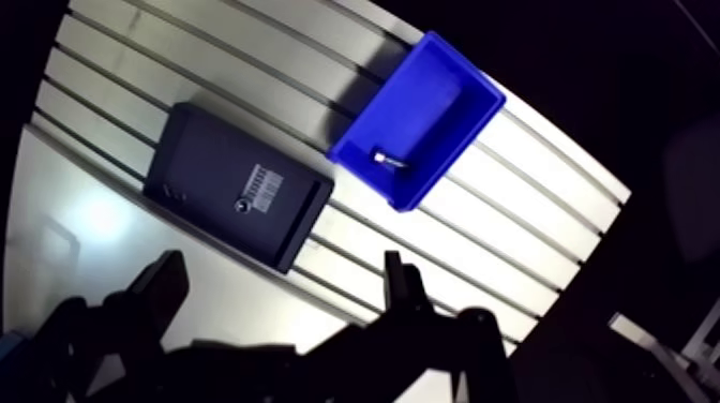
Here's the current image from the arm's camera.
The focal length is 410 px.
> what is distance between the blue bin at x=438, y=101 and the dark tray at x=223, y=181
My estimate is 27 centimeters.
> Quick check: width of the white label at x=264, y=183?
4 centimeters or so.
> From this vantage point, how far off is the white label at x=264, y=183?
The depth is 48 centimeters.
